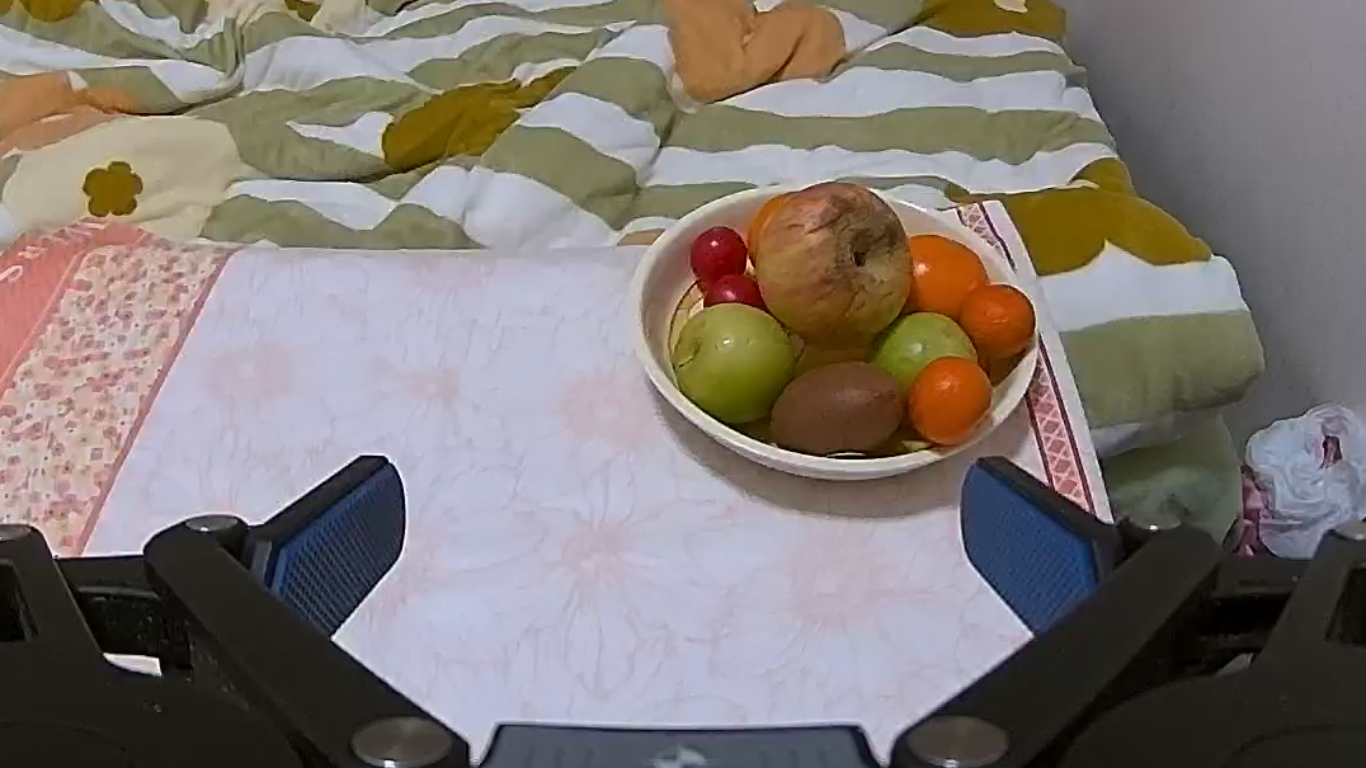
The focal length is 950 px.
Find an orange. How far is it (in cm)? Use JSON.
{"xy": [948, 400], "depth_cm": 37.7}
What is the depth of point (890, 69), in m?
1.046
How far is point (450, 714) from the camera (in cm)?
32.7
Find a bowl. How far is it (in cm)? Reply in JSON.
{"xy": [659, 296], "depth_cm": 47.8}
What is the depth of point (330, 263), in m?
0.532
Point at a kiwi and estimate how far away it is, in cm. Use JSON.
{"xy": [842, 405], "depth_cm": 38.1}
